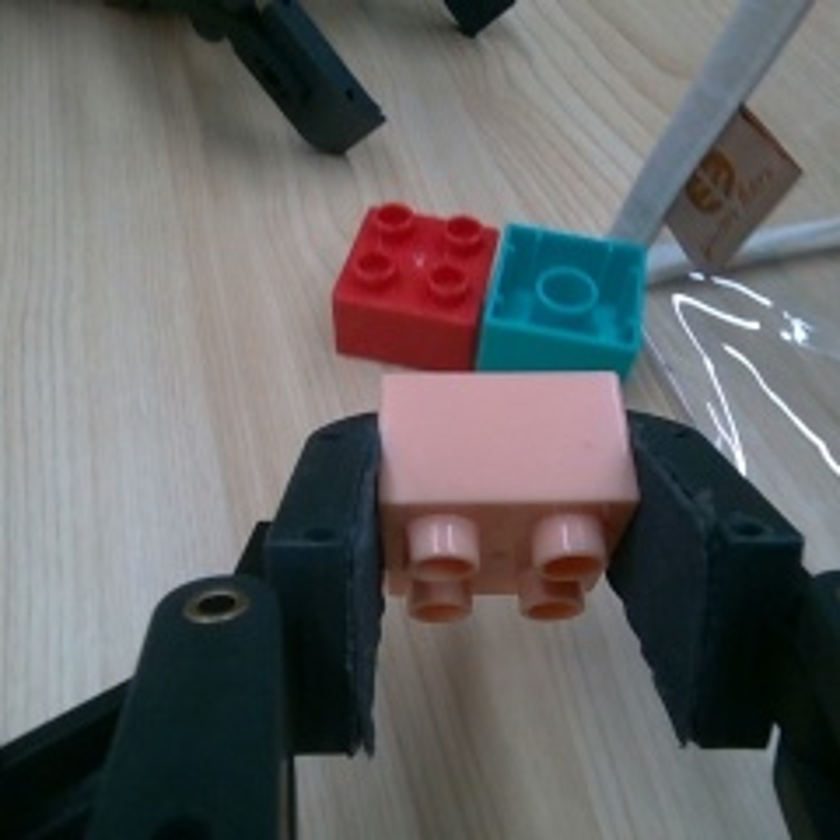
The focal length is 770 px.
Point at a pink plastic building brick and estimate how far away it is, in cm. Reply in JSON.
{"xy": [505, 456], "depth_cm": 8.3}
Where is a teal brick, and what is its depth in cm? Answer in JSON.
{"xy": [565, 306], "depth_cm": 16.3}
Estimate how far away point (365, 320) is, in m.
0.165
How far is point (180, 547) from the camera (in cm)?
14.7
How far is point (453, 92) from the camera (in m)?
0.243
